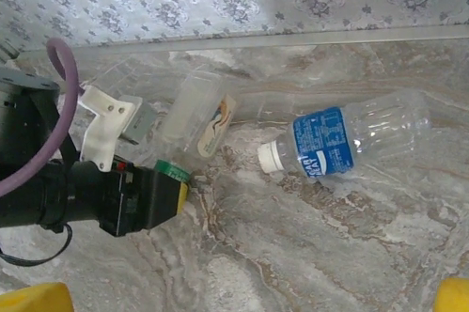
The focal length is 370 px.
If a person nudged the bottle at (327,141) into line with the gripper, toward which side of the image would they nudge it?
Left
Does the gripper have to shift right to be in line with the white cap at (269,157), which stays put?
Yes
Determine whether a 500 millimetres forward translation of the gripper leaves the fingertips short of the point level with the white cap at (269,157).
No
